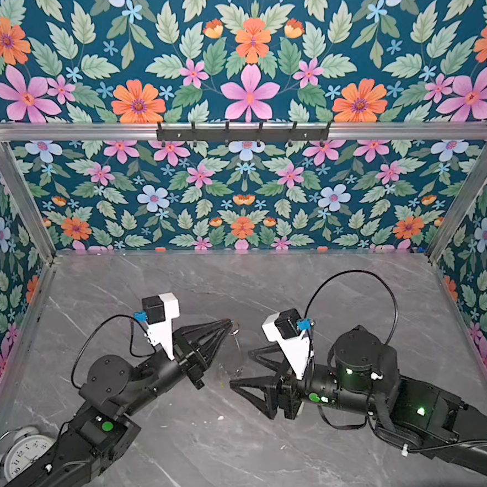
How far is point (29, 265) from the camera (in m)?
1.175
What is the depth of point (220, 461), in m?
0.855
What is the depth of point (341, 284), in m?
1.155
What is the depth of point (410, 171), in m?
1.062
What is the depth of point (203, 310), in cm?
109.9
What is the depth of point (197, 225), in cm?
119.5
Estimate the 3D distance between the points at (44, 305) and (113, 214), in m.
0.321
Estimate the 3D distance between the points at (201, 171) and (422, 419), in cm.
79.6
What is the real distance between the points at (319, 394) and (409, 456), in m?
0.456
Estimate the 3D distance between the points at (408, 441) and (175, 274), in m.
0.811
